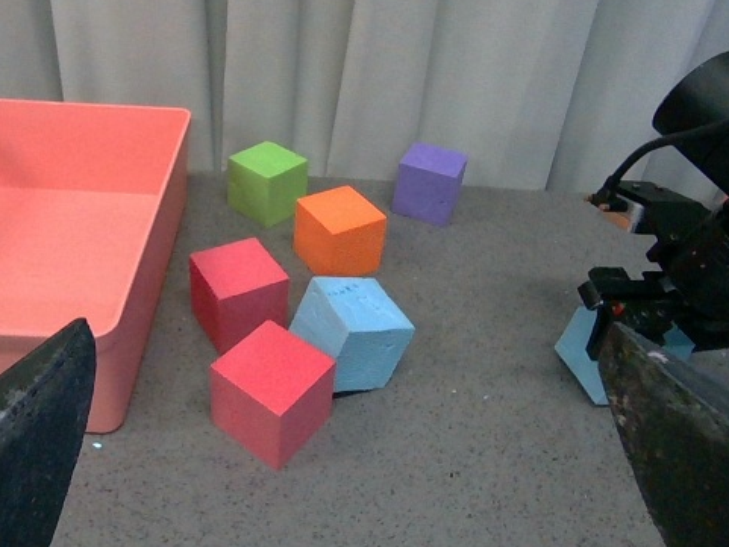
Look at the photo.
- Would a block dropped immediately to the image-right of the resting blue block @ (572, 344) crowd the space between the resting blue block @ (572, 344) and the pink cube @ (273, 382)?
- No.
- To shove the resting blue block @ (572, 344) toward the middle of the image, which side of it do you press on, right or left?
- Right.
